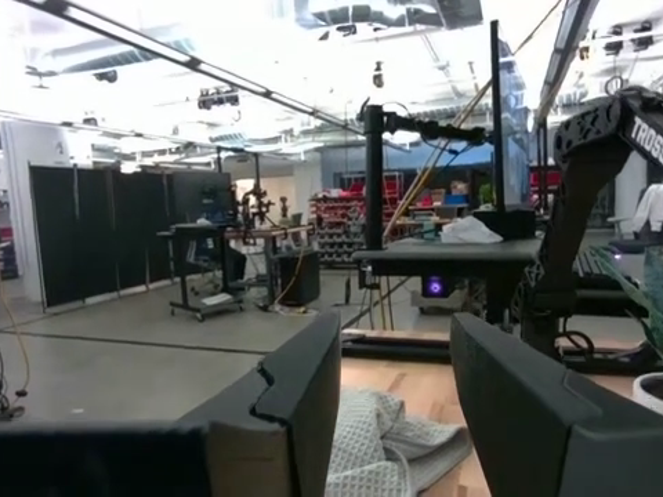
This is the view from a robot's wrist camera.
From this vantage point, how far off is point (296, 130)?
around 523.8 centimetres
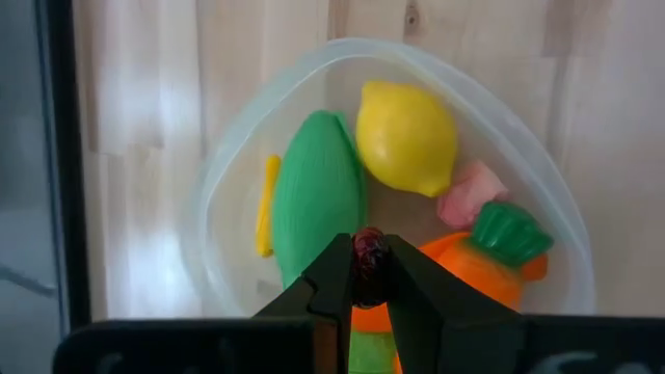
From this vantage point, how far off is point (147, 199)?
around 29.4 centimetres
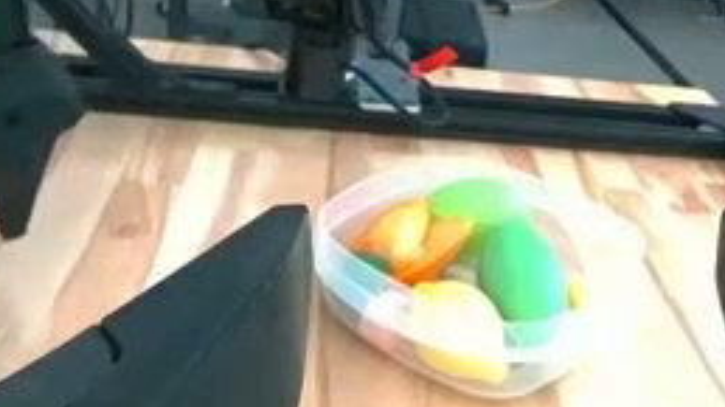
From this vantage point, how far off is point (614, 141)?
around 75.7 centimetres
